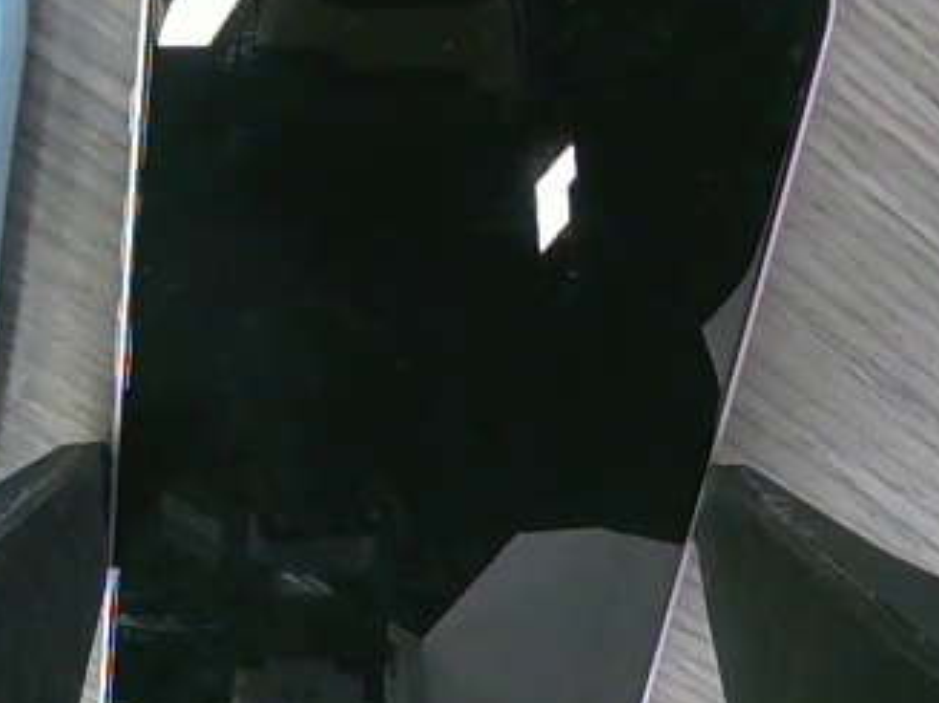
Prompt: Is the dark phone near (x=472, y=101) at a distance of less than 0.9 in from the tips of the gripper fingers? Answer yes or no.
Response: No

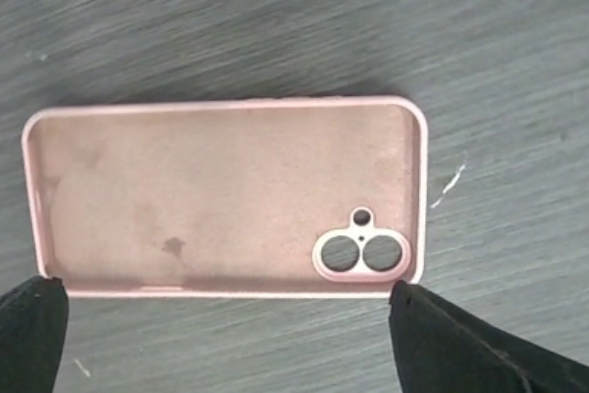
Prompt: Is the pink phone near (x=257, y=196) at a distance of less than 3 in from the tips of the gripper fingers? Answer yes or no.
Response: No

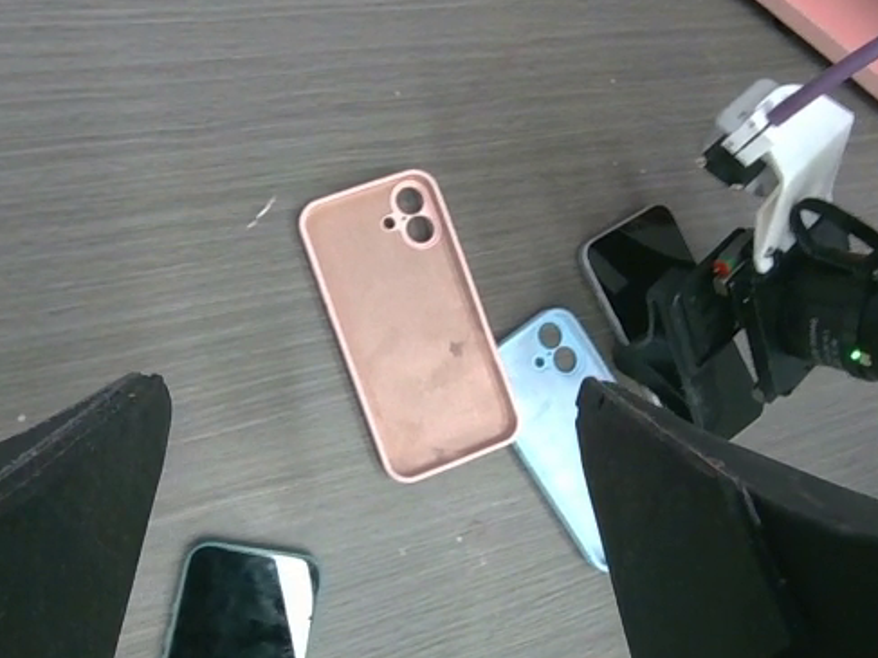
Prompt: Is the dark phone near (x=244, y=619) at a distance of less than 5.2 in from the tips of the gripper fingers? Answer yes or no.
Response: No

